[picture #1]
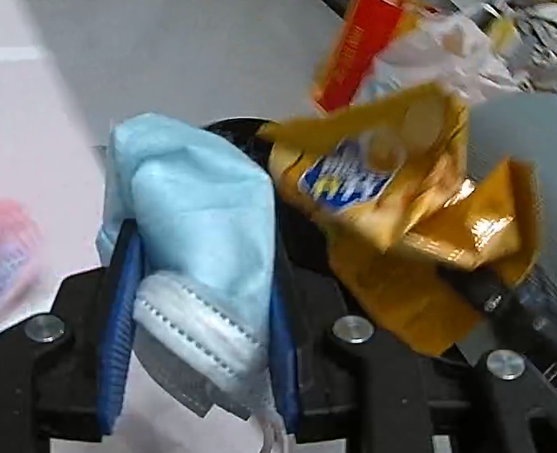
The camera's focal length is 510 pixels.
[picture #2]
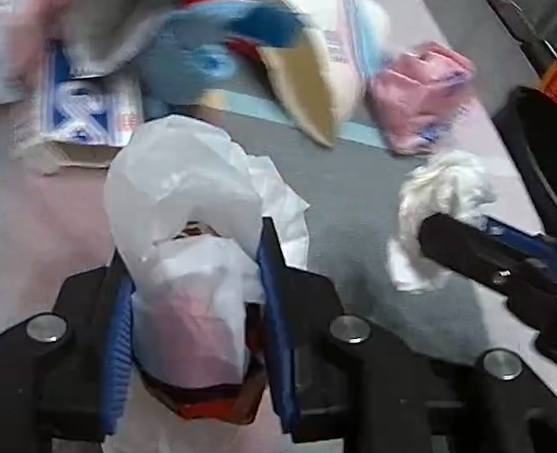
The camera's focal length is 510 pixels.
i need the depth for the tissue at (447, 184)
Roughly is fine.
0.19 m.
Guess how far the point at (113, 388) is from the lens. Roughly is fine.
0.07 m.
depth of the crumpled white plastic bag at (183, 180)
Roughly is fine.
0.11 m.
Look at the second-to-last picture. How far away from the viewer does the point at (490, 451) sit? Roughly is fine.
0.07 m.
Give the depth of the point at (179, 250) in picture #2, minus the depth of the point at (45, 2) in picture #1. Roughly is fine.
-0.92 m.
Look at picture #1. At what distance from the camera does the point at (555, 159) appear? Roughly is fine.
0.81 m.
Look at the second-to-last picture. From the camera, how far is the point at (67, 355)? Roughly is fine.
0.08 m.
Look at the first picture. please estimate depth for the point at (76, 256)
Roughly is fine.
0.28 m.
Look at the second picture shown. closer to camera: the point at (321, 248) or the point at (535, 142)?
The point at (321, 248).
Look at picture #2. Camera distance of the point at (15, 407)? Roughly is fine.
0.06 m.
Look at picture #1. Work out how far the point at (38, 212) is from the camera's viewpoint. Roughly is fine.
0.28 m.
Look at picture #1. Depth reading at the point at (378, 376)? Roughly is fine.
0.08 m.
